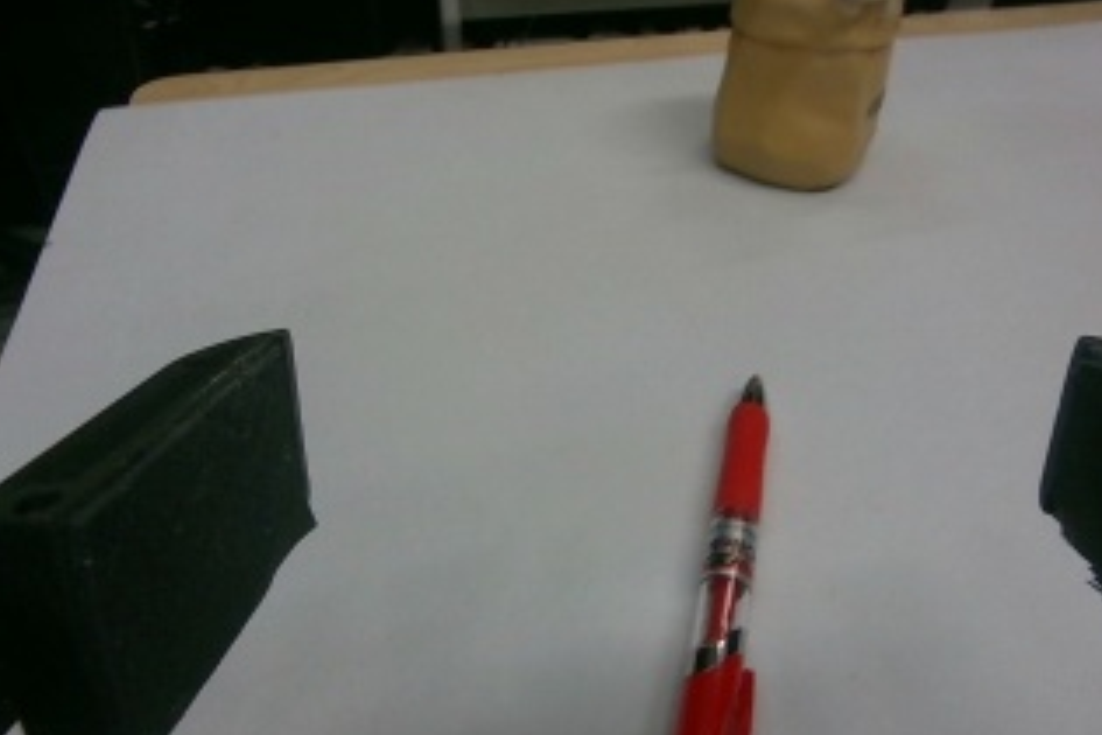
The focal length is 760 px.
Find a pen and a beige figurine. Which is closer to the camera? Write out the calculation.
Pen: at (722, 680), depth ≈ 15.4 cm
Beige figurine: at (816, 8), depth ≈ 28.7 cm
Depths: 15.4 < 28.7
Closer: pen
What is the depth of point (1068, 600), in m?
0.180
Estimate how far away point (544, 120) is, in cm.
37.7
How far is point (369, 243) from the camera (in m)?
0.287
